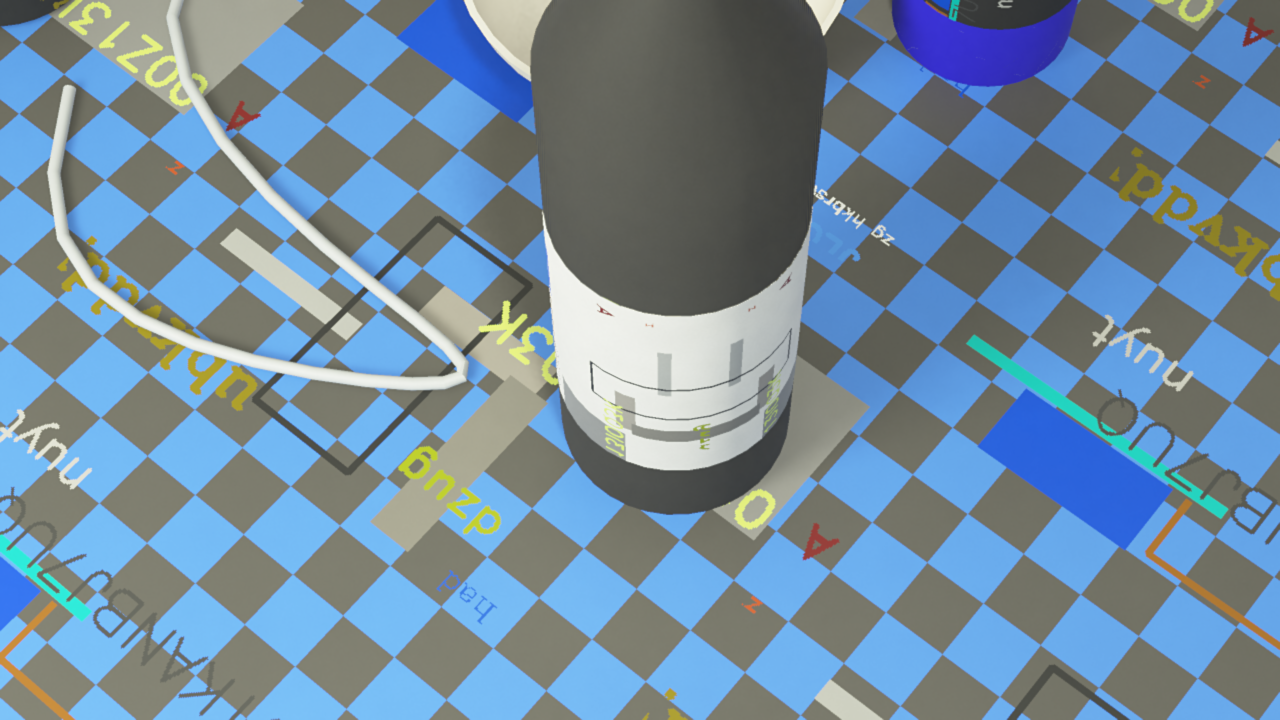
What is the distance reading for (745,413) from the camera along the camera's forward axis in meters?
0.796

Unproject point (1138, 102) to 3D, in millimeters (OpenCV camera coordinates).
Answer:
(206, -107, 941)

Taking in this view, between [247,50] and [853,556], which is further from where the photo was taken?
[247,50]

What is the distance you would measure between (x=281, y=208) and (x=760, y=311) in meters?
0.262

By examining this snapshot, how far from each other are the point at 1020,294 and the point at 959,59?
0.105 metres

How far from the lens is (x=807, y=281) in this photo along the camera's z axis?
90.3cm

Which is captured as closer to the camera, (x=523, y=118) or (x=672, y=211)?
(x=672, y=211)

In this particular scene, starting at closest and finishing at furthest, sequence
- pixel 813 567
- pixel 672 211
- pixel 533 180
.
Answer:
pixel 672 211
pixel 813 567
pixel 533 180

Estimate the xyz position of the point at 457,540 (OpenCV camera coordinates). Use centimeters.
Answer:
(-6.8, 6.8, 85.2)

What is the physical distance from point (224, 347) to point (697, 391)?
0.714 feet

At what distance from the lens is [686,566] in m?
0.847

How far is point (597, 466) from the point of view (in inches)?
33.26

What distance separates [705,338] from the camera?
0.734 metres

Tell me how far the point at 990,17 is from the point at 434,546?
0.303 m

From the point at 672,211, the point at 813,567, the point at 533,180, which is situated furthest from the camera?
the point at 533,180

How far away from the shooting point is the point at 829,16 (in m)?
0.901

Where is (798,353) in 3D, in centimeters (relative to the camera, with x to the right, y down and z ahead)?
(6.2, -0.3, 88.8)

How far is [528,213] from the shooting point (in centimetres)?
91.9

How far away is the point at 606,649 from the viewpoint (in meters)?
0.832

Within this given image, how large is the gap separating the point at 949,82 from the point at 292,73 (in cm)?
27.5

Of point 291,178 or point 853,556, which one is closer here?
point 853,556

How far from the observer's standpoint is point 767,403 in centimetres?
80.4

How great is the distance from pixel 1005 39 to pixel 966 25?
0.018 meters
